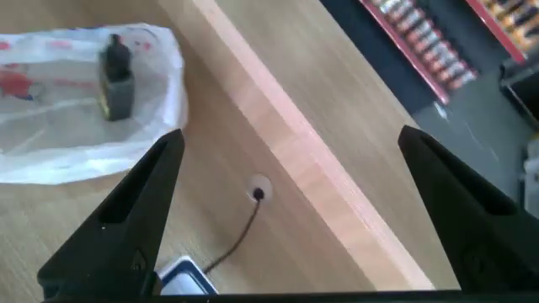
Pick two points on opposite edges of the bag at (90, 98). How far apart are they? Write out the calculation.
Actual size: about 20.5 cm
Edges: (85, 28), (96, 177)
Size in pixels = sqrt((96 - 85)^2 + (177 - 28)^2) = 149 px
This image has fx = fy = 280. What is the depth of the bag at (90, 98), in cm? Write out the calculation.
Depth = focal length * actual size / size in pixels = 280 * 20.5 / 149 = 38.5 cm
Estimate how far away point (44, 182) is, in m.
0.351
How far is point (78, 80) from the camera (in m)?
0.440
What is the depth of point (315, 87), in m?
0.313
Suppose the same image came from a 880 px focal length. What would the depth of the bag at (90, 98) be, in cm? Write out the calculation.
Depth = focal length * actual size / size in pixels = 880 * 20.5 / 149 = 121.1 cm
